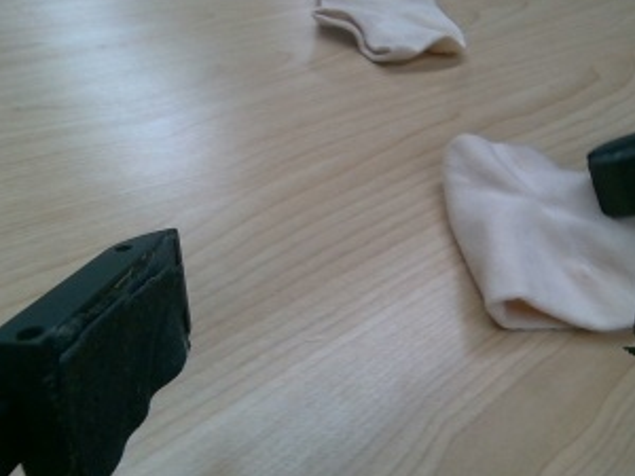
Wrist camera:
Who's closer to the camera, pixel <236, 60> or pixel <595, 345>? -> Pixel <595, 345>
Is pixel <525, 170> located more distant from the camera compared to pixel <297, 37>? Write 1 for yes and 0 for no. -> 0
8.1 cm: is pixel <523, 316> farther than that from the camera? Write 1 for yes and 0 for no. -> 1
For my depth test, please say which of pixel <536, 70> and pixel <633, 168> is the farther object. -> Pixel <536, 70>
